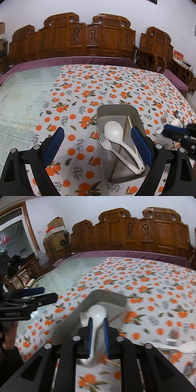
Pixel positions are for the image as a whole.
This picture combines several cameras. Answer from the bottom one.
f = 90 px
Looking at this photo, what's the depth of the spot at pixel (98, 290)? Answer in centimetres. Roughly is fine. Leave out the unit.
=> 29
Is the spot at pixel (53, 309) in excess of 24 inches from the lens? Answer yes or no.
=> no
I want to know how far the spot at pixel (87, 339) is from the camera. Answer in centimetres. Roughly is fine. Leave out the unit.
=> 8
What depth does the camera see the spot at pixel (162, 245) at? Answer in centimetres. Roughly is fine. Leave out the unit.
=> 81
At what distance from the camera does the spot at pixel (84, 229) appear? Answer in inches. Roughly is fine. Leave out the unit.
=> 55
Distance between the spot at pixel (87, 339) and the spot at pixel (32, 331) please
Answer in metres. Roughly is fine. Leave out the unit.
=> 0.34
